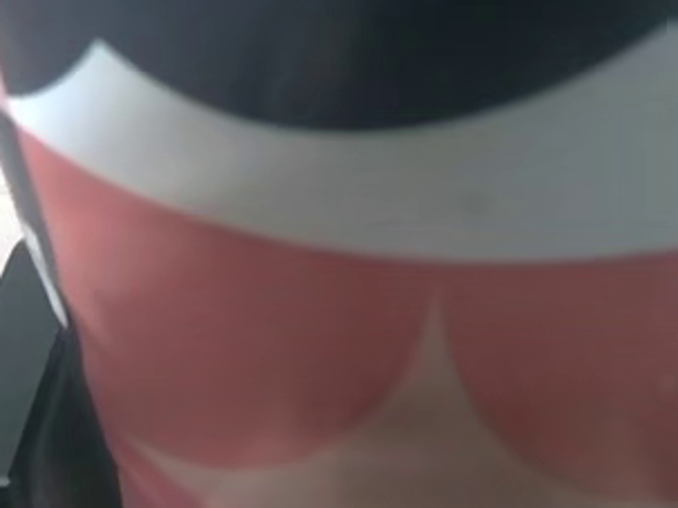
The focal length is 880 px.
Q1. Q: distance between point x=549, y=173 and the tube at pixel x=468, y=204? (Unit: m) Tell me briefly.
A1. A string stretched from point x=549, y=173 to the tube at pixel x=468, y=204 would measure 0.005 m.

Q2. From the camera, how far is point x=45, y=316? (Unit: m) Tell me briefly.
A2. The camera sees point x=45, y=316 at a depth of 0.066 m.

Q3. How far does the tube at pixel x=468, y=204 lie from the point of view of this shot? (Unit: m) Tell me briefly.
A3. The distance between the lens and the tube at pixel x=468, y=204 is 0.047 m.

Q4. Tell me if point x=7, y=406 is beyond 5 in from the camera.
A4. no

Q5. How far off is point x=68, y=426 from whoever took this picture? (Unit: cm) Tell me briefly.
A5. The distance between the lens and point x=68, y=426 is 6.3 cm.

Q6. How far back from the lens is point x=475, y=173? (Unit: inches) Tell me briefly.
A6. In camera coordinates, point x=475, y=173 has a depth of 1.8 in.

